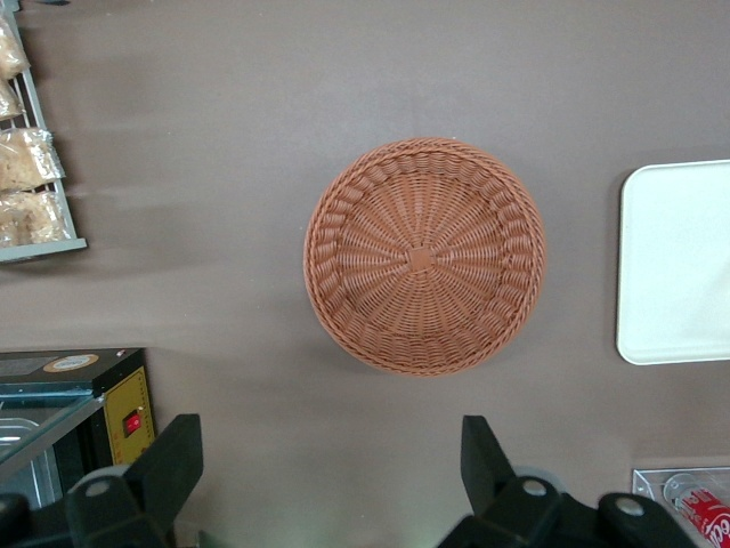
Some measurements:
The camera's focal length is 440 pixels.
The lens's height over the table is 58.9 centimeters.
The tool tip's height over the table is 43.9 centimeters.
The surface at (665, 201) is 0.0 centimeters above the table.
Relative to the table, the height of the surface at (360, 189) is 2.8 centimeters.
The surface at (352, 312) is 2.0 centimeters above the table.
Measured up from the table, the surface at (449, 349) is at 3.2 centimeters.
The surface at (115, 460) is 10.9 centimeters above the table.
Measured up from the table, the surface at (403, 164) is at 3.5 centimeters.
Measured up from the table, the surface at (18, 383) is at 11.7 centimeters.
